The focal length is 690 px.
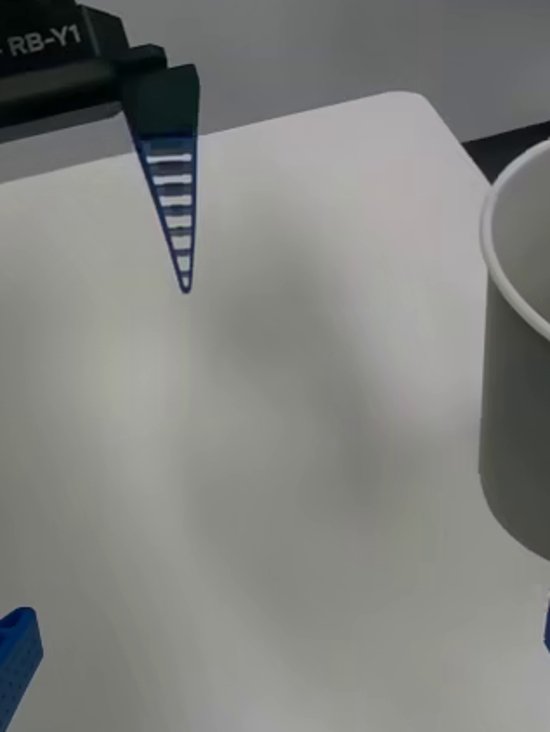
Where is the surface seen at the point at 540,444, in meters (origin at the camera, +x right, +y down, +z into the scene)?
(0.148, 0.044, 0.373)

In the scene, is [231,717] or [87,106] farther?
[231,717]

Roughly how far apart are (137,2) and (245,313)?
1.174 metres

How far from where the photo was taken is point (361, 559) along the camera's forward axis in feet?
1.582

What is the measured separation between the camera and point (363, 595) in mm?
464

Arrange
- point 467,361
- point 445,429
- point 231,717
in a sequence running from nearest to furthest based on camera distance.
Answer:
1. point 231,717
2. point 445,429
3. point 467,361

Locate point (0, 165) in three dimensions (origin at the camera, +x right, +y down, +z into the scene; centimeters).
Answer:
(-66.1, -48.1, 170.7)

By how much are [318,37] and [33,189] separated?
1109mm

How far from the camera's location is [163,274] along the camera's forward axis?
0.713m

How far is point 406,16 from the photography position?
5.657 ft

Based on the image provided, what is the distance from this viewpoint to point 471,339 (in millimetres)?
607

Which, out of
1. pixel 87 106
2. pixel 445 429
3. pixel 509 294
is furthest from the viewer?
pixel 445 429

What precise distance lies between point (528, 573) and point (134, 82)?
389mm

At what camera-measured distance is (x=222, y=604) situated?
47.3cm

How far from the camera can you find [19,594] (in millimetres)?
495

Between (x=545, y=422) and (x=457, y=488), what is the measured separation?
169 millimetres

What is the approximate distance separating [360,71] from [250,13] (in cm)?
32.8

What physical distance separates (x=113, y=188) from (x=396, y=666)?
24.61 inches

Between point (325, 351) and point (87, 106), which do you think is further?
point (325, 351)

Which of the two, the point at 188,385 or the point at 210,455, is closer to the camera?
the point at 210,455

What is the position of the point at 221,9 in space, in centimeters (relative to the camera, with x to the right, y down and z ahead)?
(-11.9, -79.5, 159.5)

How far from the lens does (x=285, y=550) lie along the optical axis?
0.495 m

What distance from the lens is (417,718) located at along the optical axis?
0.407 meters
